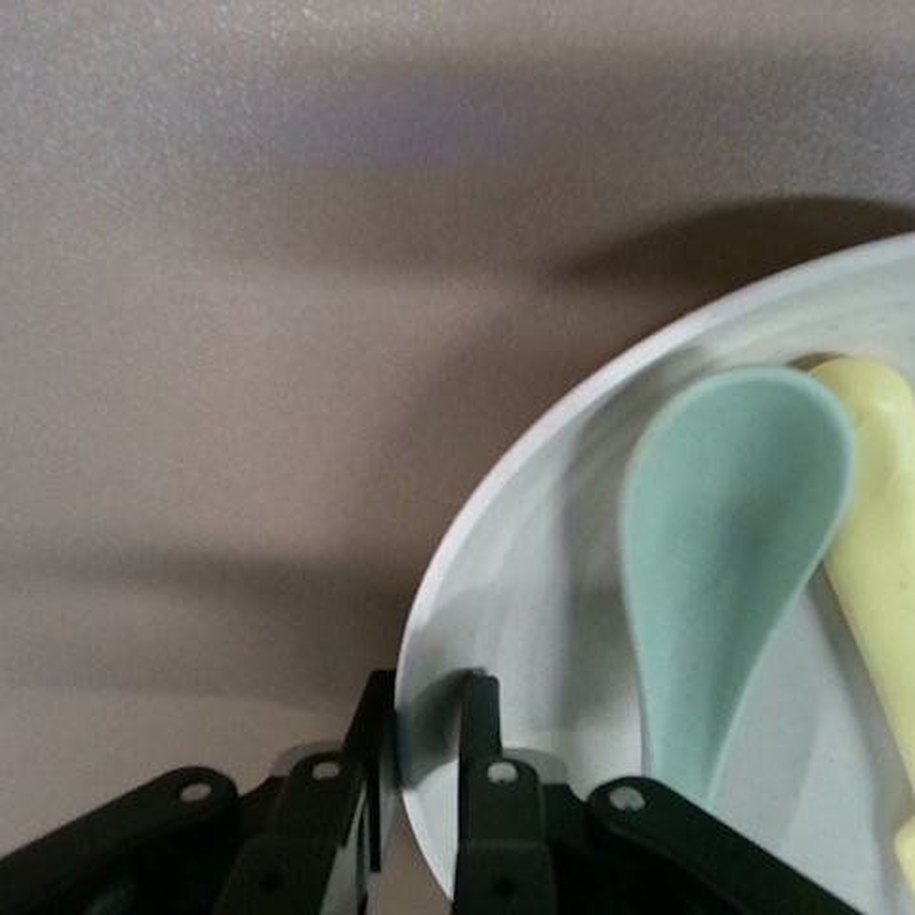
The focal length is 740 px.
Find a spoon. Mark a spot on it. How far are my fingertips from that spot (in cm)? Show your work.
Where the fingertips would meet: at (432, 745), depth ≈ 16.4 cm
Spoon: at (736, 475), depth ≈ 13.1 cm
Forward = object depth − fingertip depth = 13.1 − 16.4 = -3.3 cm
Right of the fingertips ≈ 5.6 cm
Down from the fingertips ≈ -6.0 cm
Distance = √(forward² + right² + down²) = √((-3.3)² + 5.6² + (-6.0)²) = 8.8 cm
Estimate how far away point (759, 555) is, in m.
0.135
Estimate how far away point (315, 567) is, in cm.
15.3
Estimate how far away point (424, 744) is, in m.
0.148
